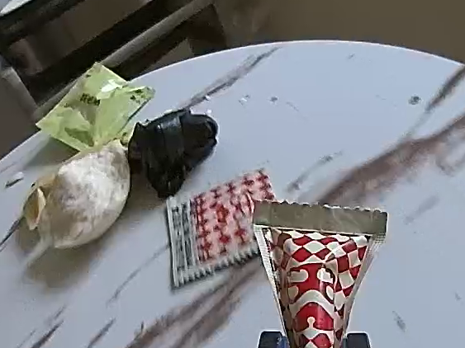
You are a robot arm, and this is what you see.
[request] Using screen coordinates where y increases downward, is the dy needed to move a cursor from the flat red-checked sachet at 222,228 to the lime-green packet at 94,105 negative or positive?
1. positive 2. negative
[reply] 2.
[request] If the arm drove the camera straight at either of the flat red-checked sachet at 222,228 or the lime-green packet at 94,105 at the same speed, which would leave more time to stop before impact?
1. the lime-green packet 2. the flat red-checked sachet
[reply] 1.
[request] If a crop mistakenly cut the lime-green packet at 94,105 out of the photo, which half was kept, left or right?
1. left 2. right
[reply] 2.
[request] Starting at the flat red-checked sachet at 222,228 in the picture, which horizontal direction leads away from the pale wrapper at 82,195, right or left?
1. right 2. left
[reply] 1.
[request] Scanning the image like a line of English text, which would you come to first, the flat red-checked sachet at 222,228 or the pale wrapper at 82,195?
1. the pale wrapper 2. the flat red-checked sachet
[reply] 1.
